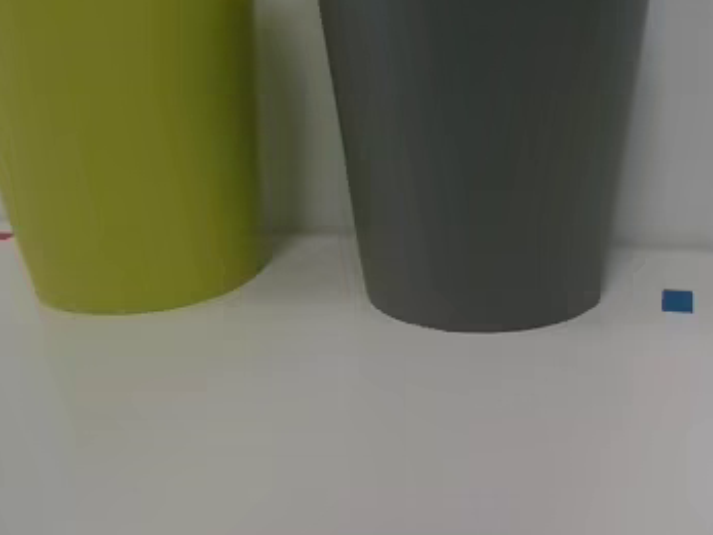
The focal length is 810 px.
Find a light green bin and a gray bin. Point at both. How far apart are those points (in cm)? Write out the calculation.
Light green bin: pixel (123, 101), depth ≈ 45.1 cm
Gray bin: pixel (486, 93), depth ≈ 40.0 cm
Difference in the image plane ≈ 20.1 cm
Depth difference = 45.1 - 40.0 = 5.1 cm
Total distance = √(difference in the image plane² + depth difference²) = √(20.1² + 5.1²) = 20.7 cm
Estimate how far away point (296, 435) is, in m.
0.37
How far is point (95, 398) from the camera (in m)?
0.41
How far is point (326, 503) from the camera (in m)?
0.32
